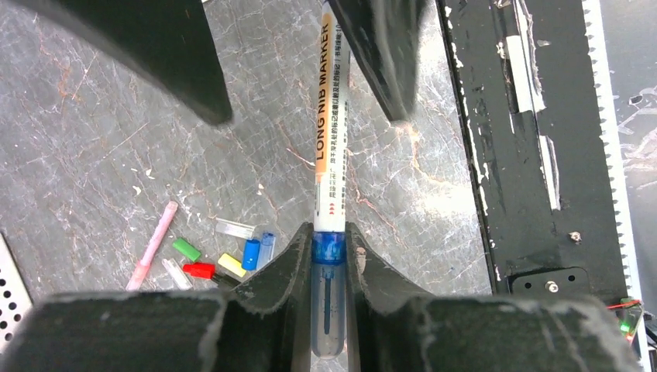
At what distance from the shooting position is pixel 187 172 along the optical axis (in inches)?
14.16

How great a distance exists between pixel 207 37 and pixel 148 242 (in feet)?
0.994

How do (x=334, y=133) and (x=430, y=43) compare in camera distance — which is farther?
(x=430, y=43)

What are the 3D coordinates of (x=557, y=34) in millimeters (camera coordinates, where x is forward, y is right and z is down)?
(296, 200, -136)

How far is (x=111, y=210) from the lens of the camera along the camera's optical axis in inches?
14.84

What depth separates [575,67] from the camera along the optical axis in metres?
0.298

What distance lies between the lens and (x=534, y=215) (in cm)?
32.0

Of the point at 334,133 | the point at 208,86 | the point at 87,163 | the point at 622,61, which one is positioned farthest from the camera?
the point at 87,163

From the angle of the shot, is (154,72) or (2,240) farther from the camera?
(2,240)

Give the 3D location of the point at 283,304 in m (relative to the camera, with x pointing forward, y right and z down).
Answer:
(0.064, -0.010, 0.023)

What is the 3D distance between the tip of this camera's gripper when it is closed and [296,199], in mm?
204

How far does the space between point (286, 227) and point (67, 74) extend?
0.958ft

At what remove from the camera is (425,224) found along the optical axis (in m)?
0.337

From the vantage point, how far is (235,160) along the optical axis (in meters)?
0.351

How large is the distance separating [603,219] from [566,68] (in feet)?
0.476

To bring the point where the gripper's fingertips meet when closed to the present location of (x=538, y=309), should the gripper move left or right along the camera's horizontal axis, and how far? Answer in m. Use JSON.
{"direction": "right", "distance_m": 0.023}

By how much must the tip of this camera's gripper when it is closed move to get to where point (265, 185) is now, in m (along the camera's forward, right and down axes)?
(0.202, -0.070, -0.020)

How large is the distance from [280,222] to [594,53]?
333 millimetres

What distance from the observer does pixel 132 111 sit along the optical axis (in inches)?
14.08

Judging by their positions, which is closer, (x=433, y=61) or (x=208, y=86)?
(x=208, y=86)

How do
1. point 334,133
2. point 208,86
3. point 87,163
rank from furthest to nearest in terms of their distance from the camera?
point 87,163 > point 208,86 > point 334,133

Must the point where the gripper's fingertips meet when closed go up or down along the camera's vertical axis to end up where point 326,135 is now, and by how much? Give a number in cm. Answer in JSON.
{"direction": "up", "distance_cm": 3.7}

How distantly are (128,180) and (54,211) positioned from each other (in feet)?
0.346

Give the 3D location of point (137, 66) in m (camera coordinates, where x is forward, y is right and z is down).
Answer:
(0.127, -0.075, -0.046)

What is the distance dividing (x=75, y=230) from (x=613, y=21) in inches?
23.10

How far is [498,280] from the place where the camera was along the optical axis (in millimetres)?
335

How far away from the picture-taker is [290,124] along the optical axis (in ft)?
1.113
